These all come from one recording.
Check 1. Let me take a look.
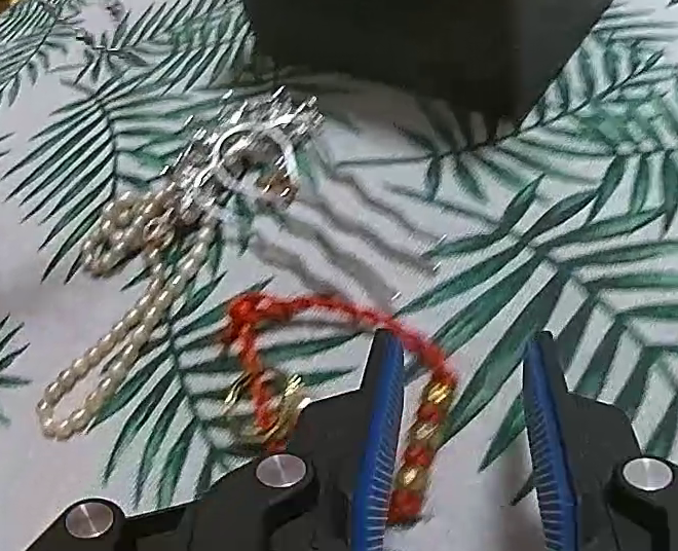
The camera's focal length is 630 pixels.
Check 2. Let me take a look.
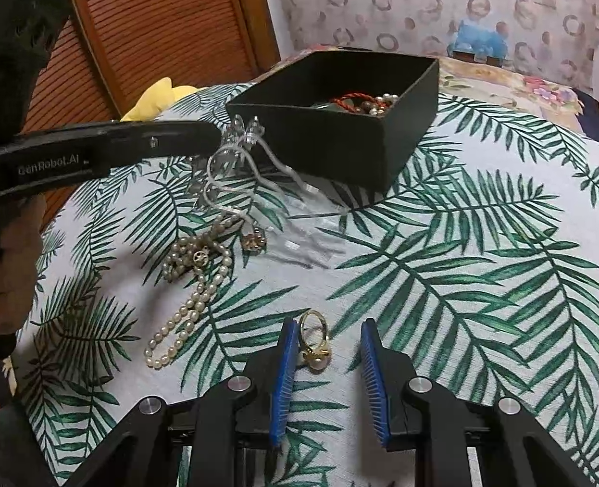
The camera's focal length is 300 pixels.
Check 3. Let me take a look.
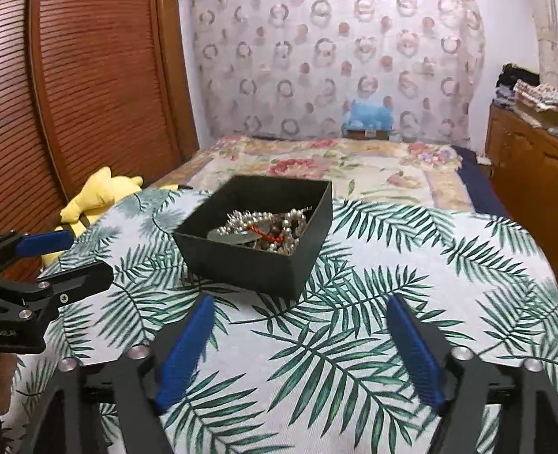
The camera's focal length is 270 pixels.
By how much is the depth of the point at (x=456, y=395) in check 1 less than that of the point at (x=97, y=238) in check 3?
0.229 metres
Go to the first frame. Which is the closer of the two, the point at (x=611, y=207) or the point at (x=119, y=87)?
the point at (x=611, y=207)
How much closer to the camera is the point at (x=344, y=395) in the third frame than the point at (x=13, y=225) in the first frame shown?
0.076 metres
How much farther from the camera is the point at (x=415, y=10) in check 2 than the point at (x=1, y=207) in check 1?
1.118 metres
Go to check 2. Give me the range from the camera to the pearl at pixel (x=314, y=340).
roughly 0.137 metres
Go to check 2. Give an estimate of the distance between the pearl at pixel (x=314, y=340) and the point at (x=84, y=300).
roughly 0.199 metres
